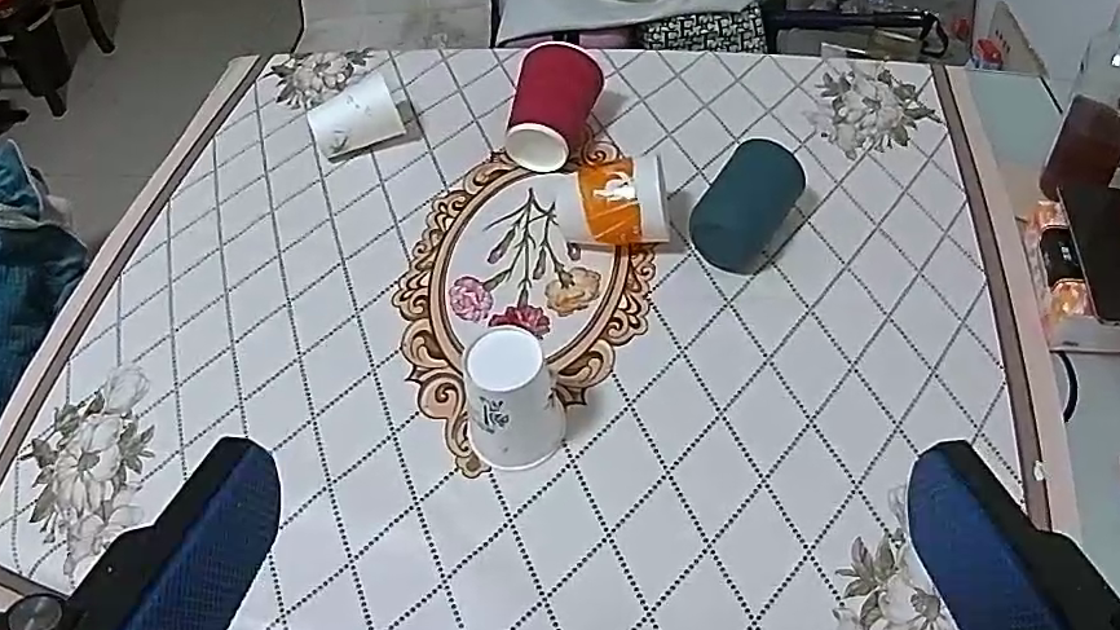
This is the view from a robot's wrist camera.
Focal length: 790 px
(1) To guard the white paper cup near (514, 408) against a sideways collision with the bottle near (1116, 75), on which side of the white paper cup should a bumper go, right or left?
Solution: right
(2) Turn the picture a quarter turn counterclockwise: would the white paper cup be below or above the bottle near (1116, 75)?
Solution: below
